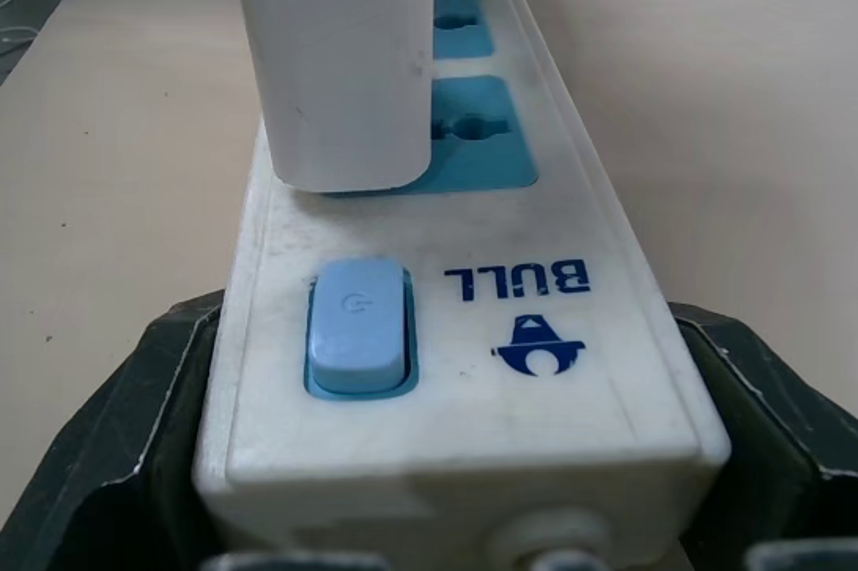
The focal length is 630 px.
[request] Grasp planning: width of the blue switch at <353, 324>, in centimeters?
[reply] Approx. 1.1 centimeters.
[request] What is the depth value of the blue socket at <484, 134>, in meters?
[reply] Approx. 0.102 meters.
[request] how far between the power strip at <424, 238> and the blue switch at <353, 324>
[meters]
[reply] Approx. 0.018 meters.
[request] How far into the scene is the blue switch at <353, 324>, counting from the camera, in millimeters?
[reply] Approx. 68 millimeters.
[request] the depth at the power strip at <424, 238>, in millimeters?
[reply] Approx. 81 millimeters.
